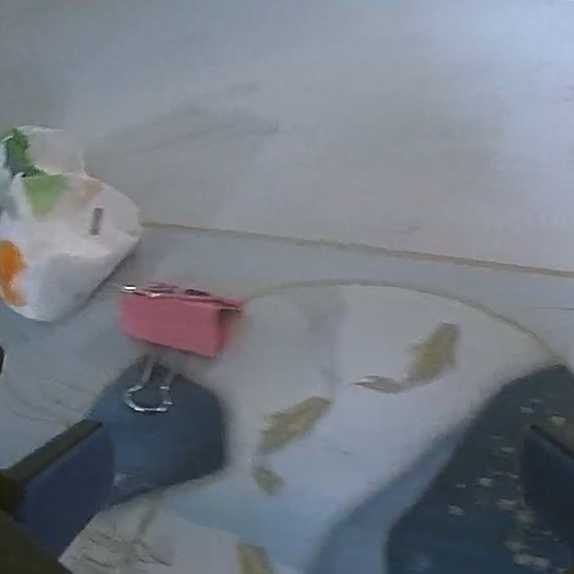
Input: Find the depth of the pink binder clip at (165, 315).
(A) 13.0 in
(B) 24.2 in
(C) 7.0 in
Output: (A) 13.0 in
Input: Could you tell me whether the pink binder clip at (165, 315) would fit into a gap 2 in wide?
(A) Yes
(B) No
Output: (A) Yes
